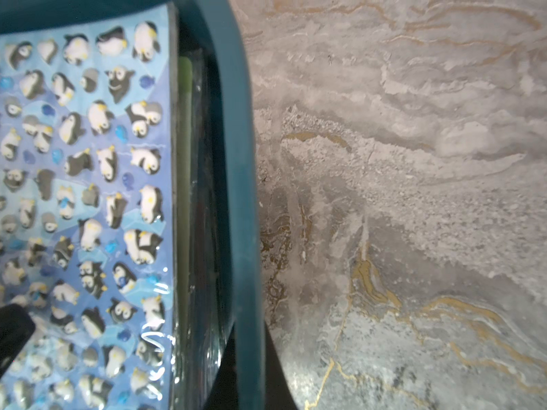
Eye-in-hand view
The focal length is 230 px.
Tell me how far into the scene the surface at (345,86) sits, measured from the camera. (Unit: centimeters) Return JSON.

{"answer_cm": 13.9}

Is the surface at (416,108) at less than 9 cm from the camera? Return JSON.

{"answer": false}

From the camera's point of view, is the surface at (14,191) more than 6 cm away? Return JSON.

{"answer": true}

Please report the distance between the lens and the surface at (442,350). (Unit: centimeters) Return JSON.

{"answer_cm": 12.8}

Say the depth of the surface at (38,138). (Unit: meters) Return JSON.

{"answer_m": 0.078}

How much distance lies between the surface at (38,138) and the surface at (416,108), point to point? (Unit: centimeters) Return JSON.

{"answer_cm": 17.8}

